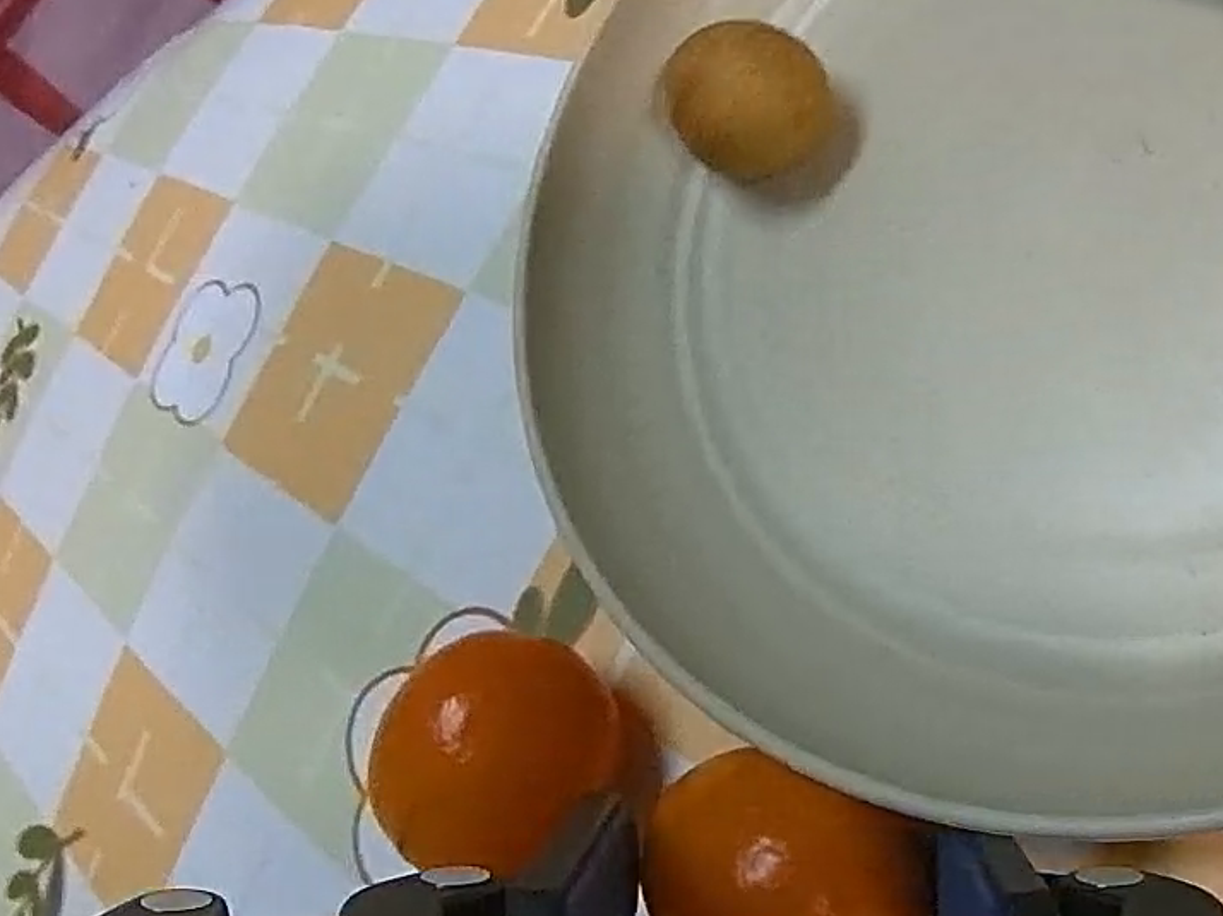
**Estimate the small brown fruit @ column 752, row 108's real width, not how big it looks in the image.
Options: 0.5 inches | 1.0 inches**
1.0 inches

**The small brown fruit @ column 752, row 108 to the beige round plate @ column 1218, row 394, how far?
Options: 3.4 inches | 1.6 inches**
3.4 inches

